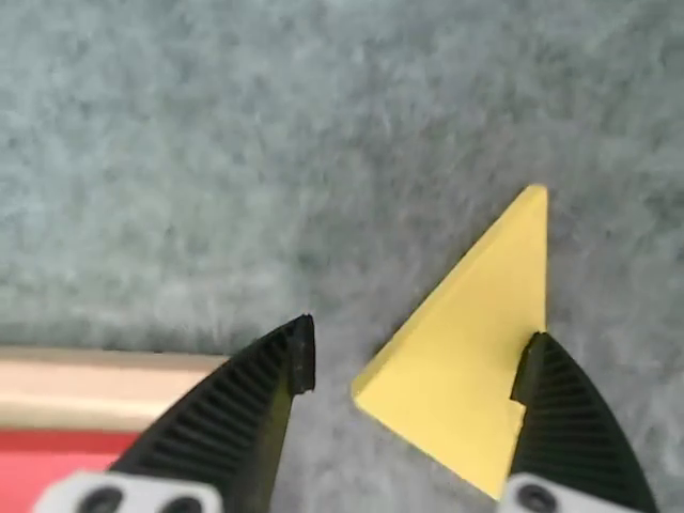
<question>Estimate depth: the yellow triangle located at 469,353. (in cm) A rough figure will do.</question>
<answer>13 centimeters</answer>
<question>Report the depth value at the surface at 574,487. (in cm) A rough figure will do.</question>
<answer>8 centimeters</answer>
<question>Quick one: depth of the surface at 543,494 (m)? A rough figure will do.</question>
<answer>0.07 meters</answer>
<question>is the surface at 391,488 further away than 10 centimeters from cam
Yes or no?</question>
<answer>yes</answer>
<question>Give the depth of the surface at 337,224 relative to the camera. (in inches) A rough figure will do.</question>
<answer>5 inches</answer>
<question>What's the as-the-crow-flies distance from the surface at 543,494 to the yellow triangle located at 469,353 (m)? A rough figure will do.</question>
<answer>0.05 meters</answer>
